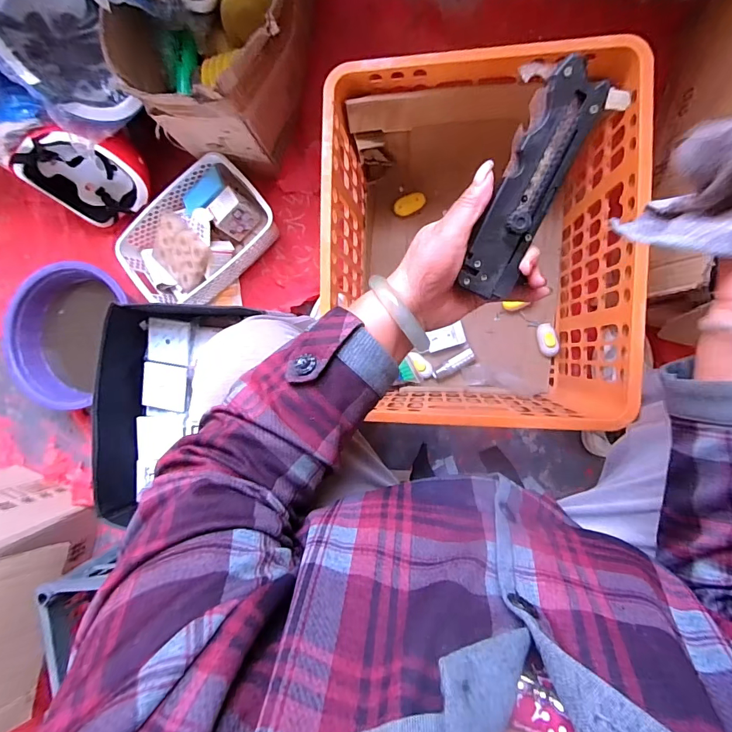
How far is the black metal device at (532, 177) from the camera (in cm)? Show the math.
Opposite edges: (586, 70), (456, 282)
True size ~ 18.3 cm
Size in pixels = sqrt((586 - 456)**2 + (282 - 70)**2) = 249 px
Focal length ~ 410 px
Depth = focal length * true size / size in pixels = 410 * 18.3 / 249 = 30.1 cm
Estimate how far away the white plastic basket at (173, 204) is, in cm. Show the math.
Opposite edges: (139, 293), (253, 185)
True size ~ 31.6 cm
Size in pixels = sqrt((253 - 139)**2 + (293 - 185)**2) = 157 px
Depth = focal length * true size / size in pixels = 410 * 31.6 / 157 = 82.5 cm
